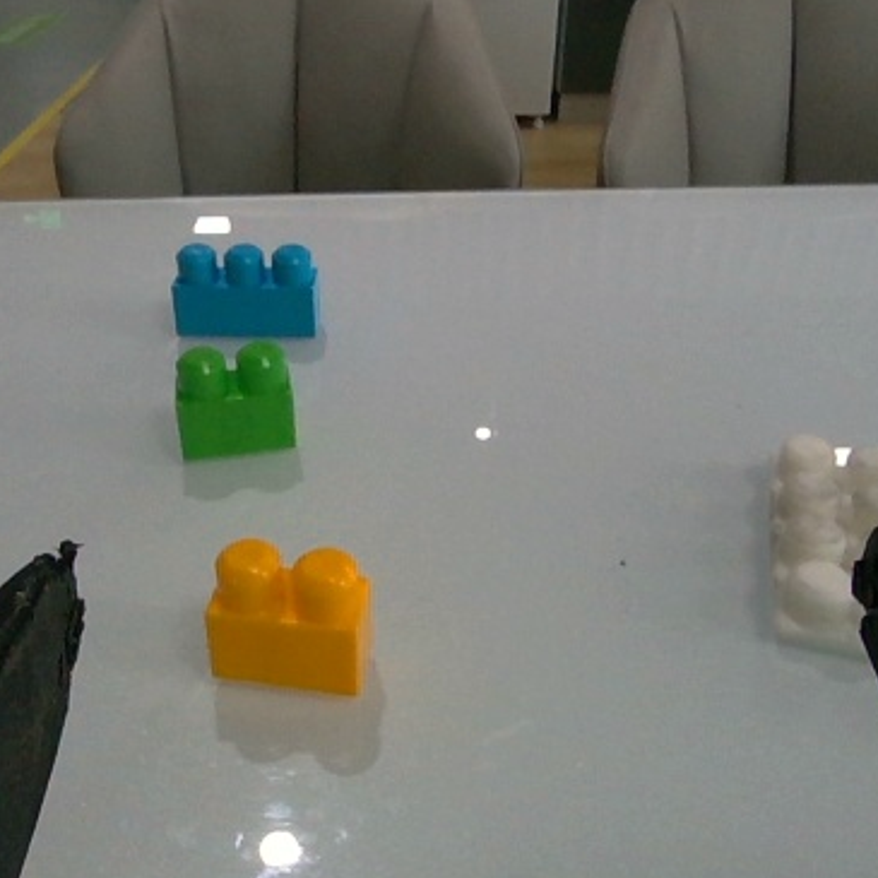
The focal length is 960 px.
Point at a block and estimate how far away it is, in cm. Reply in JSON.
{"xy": [289, 617], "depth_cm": 38.3}
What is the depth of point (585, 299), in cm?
70.1
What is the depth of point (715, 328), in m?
0.660
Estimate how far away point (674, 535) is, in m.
0.480
